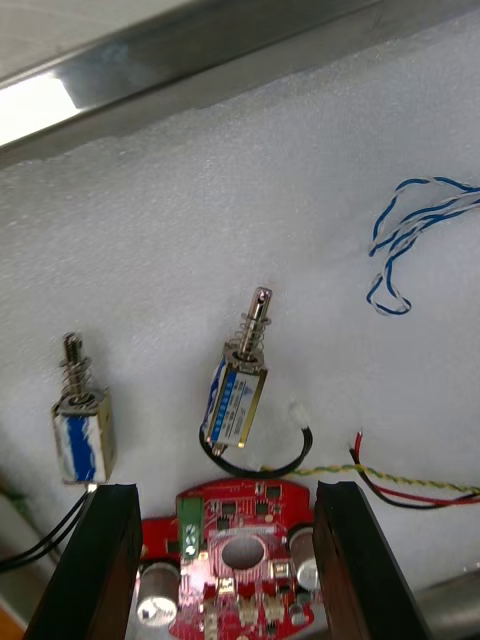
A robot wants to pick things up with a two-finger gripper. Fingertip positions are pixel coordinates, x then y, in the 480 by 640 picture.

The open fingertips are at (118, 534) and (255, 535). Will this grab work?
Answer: Yes

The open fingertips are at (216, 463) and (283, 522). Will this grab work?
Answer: No

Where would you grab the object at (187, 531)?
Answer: [[152, 498], [223, 553]]

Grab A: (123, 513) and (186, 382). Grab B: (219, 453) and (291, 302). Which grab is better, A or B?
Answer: B

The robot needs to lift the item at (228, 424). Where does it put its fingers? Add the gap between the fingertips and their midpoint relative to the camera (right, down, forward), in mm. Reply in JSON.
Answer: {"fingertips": [[182, 365], [286, 382]], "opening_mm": 37, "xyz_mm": [2, 22, 135]}

